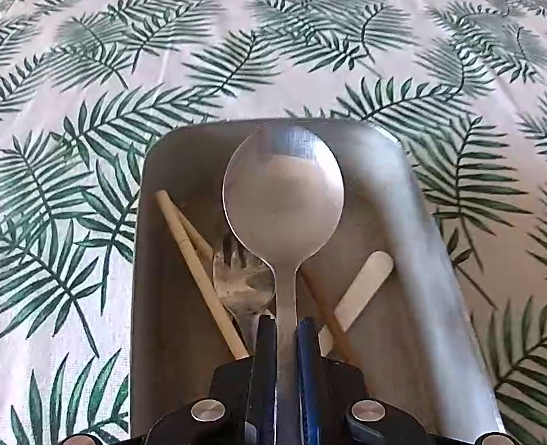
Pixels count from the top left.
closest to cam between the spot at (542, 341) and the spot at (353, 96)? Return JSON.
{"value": "spot at (542, 341)"}

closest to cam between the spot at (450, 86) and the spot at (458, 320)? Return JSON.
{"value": "spot at (458, 320)"}

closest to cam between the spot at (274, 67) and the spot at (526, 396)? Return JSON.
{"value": "spot at (526, 396)"}

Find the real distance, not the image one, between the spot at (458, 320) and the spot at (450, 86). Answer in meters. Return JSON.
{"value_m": 0.257}

